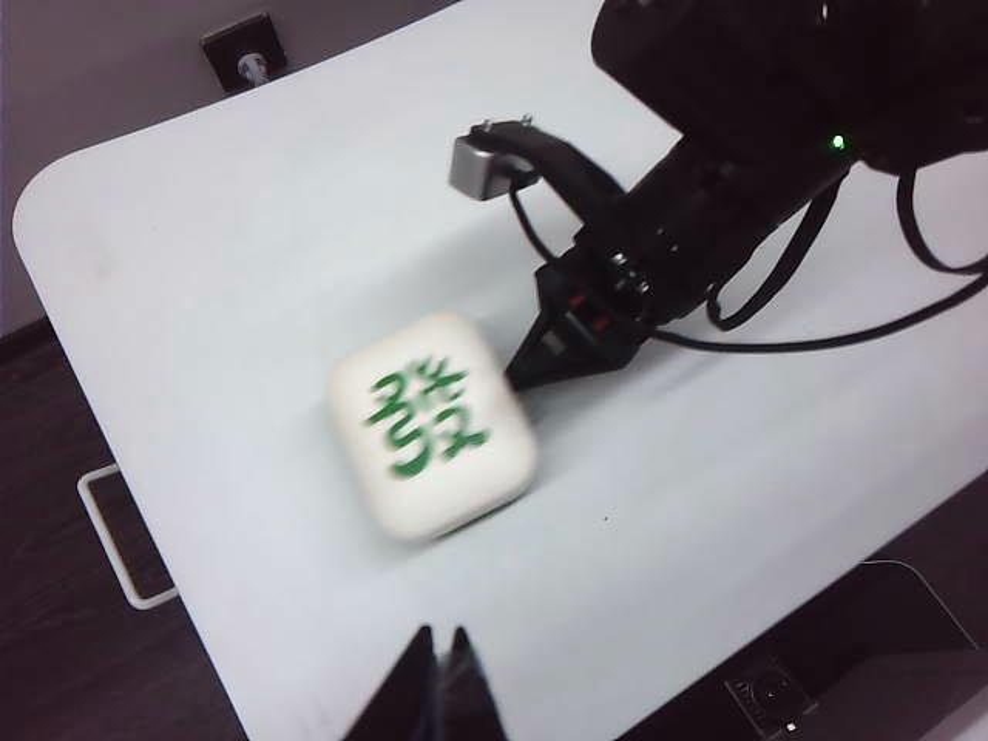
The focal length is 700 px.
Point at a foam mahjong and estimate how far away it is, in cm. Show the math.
Position in the image: (434, 422)
Opposite edges: (384, 336), (475, 518)
Size in pixels = sqrt((475 - 384)^2 + (518 - 336)^2) = 203 px
Physical size ≈ 10.3 cm
Depth = focal length * physical size / size in pixels = 700 * 10.3 / 203 = 35.5 cm
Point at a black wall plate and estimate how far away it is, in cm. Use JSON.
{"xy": [244, 51], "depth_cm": 84.2}
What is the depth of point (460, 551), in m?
0.375
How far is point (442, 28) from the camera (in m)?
0.481
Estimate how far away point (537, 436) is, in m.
0.394
